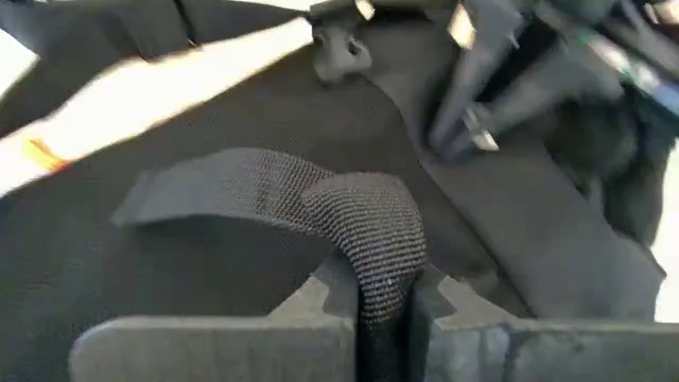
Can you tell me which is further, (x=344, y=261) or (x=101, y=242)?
(x=101, y=242)

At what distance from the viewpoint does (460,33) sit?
0.726 ft

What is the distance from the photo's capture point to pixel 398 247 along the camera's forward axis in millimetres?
77

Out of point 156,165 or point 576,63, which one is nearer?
point 576,63

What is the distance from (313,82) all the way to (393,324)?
0.609 feet

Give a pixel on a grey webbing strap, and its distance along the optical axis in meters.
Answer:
[317,207], 0.085 meters

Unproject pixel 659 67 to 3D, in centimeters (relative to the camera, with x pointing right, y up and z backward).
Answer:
(13.2, 5.2, -14.1)

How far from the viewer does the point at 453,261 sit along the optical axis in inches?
7.36

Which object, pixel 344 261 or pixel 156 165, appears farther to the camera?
pixel 156 165

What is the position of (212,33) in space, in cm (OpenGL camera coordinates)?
(-8.6, 10.8, -23.2)

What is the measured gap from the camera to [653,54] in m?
0.139

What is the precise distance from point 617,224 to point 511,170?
0.224ft

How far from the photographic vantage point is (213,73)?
229mm

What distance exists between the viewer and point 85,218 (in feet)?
0.652

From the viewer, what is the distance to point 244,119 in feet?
0.721

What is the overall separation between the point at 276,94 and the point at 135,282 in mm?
139

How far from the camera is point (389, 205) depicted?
0.084 metres

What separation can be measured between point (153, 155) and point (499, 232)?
0.211m
